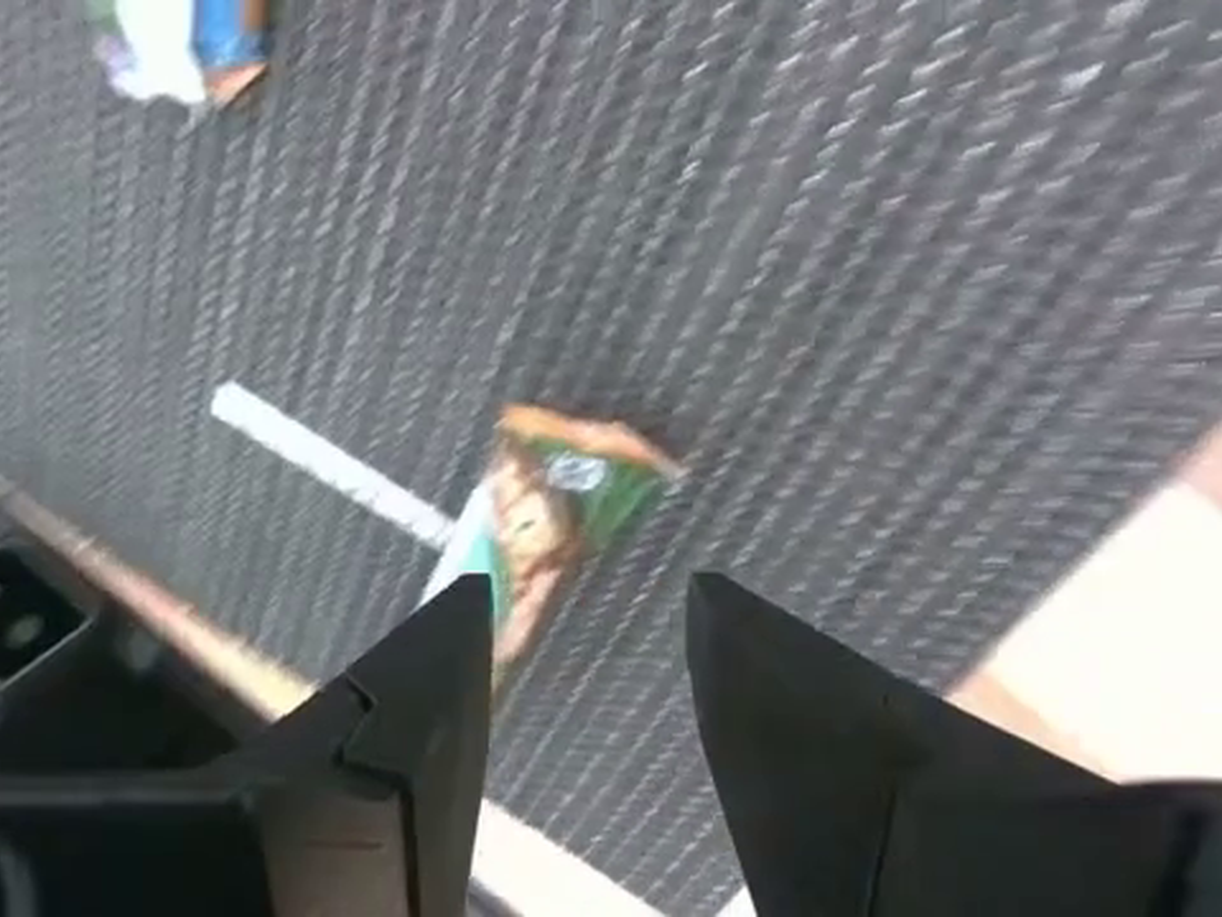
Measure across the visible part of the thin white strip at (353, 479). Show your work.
True size: about 7.9 cm
Edge pixels: (213, 392), (447, 538)
Apparent size = sqrt((447 - 213)^2 + (538 - 392)^2) = 276 px
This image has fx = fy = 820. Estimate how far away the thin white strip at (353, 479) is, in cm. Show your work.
Depth = focal length * true size / apparent size = 820 * 7.9 / 276 = 23.5 cm
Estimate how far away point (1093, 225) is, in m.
0.142
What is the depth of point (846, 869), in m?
0.066
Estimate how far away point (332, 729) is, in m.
0.064
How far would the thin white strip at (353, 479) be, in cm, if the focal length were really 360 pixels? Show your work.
Depth = focal length * true size / apparent size = 360 * 7.9 / 276 = 10.3 cm
